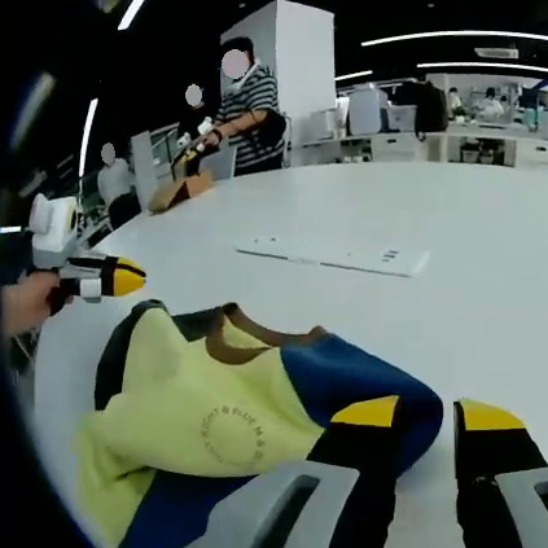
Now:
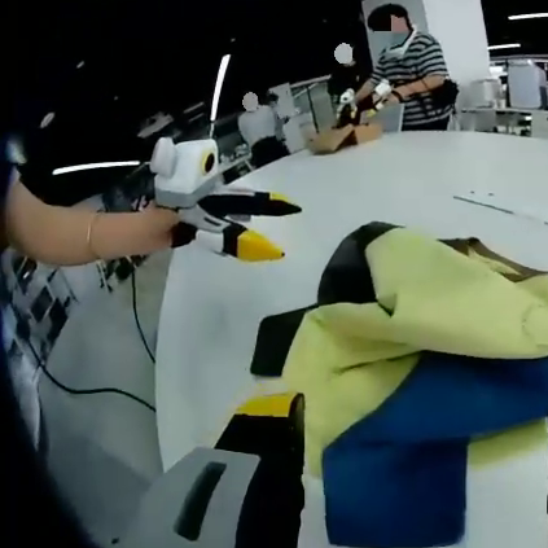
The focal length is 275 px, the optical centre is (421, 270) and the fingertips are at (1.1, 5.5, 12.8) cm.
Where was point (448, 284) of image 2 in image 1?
[155, 383]
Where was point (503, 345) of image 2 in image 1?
[193, 464]
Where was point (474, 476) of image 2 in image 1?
out of view
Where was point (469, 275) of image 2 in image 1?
[173, 369]
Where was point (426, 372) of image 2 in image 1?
[160, 487]
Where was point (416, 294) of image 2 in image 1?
[128, 401]
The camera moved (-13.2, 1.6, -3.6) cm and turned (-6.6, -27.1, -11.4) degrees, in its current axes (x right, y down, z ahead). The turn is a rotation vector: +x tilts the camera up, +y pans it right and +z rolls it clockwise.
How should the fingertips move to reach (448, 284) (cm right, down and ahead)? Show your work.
Match in image 1: (155, 383)
Lens distortion: too large to triangulate
Estimated depth ≈ 20.7 cm
Right of the camera = (x - centre x) * depth / focal length = (448 - 421) * 20.7 / 275 = 2.0 cm
Down from the camera = (y - centre y) * depth / focal length = (284 - 270) * 20.7 / 275 = 1.1 cm
Offset = (right, down, depth) - fingertips = (2.0, 1.1, 20.7) - (1.1, 5.5, 12.8) = (0.9, -4.4, 7.9) cm
Is that point where the fingertips would close? no
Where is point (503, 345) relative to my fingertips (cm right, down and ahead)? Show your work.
Match in image 1: (193, 464)
Lens distortion: too large to triangulate
Estimated depth ≈ 16.7 cm
Right of the camera ≈ 5.2 cm
Down from the camera ≈ 4.8 cm
Offset = (right, down, depth) - fingertips = (5.2, 4.8, 16.7) - (1.1, 5.5, 12.8) = (4.1, -0.7, 3.9) cm
Is that point where the fingertips would close? no
